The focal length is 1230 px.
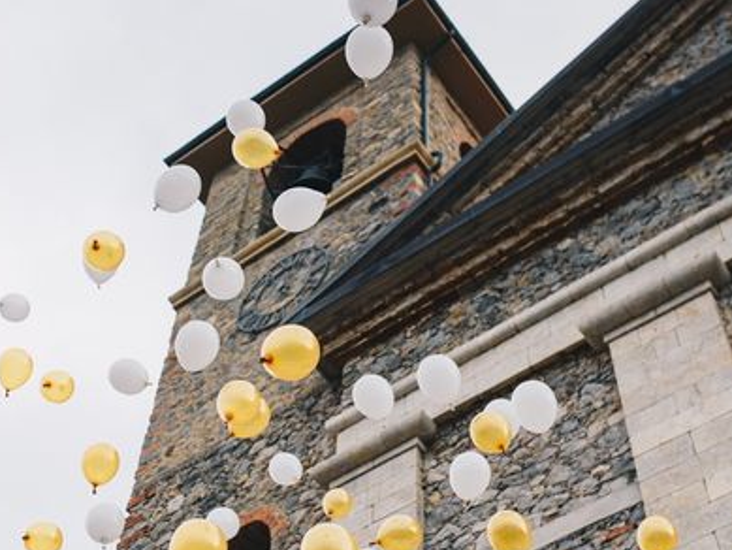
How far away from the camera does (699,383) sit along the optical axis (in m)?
7.49

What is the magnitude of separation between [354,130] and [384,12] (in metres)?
8.23

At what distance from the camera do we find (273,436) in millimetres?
10832

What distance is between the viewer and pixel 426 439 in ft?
29.2

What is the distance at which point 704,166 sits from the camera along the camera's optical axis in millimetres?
8995

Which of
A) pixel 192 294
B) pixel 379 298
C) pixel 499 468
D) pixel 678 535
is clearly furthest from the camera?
pixel 192 294

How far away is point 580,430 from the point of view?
313 inches

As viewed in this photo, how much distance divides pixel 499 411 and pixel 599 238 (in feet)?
8.41

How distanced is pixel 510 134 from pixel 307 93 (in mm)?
6582

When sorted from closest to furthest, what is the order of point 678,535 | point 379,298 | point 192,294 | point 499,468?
point 678,535 → point 499,468 → point 379,298 → point 192,294

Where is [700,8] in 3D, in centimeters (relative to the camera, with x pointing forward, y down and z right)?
(1110, -235, 295)

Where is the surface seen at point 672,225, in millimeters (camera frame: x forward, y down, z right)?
(8784, -349, 2145)

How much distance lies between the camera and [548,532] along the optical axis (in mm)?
7412

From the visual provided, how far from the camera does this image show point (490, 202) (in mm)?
9809

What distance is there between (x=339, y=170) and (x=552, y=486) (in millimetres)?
8823

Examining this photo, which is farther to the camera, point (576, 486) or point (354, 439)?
point (354, 439)

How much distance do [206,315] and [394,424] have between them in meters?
5.68

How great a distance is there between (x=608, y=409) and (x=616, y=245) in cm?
157

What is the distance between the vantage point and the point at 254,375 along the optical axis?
39.9ft

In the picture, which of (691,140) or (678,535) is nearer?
(678,535)

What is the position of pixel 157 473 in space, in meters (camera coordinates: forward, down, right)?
(11.81, 1.93, -2.03)

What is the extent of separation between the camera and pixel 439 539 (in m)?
8.12

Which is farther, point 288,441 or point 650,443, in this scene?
point 288,441
